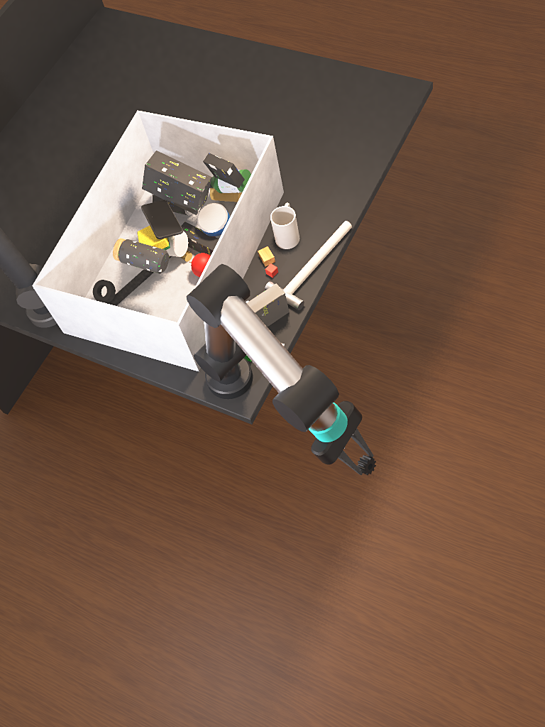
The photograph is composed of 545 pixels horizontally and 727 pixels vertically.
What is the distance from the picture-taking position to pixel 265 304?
2129 millimetres

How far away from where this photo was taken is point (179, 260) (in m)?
2.34

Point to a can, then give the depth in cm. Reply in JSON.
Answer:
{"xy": [213, 219], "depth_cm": 228.0}

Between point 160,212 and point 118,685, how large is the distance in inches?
58.01

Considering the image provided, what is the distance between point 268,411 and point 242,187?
1023 mm

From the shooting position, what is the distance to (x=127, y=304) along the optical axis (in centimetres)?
229.5

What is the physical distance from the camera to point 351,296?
3273 millimetres

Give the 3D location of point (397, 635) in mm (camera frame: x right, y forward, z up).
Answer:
(381, 2637, -834)

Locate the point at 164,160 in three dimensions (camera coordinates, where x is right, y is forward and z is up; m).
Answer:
(-0.281, 2.236, 0.526)

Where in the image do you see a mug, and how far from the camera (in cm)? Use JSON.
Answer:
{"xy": [284, 226], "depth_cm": 223.4}

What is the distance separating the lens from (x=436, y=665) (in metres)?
2.58

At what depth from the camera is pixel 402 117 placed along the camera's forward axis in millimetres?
2493

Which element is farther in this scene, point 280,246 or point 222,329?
point 280,246

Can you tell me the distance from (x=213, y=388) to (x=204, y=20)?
8.902 feet

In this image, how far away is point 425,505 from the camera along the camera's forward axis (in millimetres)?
2828

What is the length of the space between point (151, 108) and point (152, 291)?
693 mm

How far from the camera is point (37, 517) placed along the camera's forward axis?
3000mm

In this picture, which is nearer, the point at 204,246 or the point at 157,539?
the point at 204,246

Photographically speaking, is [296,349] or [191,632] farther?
[296,349]
